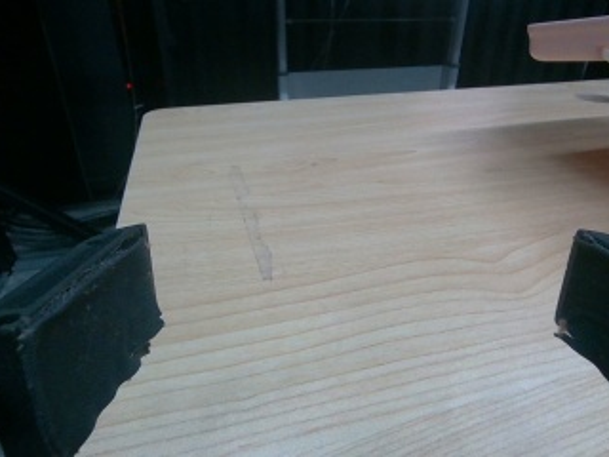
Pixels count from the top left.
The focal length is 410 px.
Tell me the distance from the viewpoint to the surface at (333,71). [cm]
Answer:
Around 137.5 cm
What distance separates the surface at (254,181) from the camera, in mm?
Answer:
Around 336 mm
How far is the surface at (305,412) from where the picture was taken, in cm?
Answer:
Around 16.6 cm
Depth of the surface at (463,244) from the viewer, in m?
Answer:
Around 0.258 m
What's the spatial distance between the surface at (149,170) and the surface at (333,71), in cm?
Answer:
Around 114.7 cm
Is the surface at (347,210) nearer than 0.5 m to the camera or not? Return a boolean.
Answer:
True
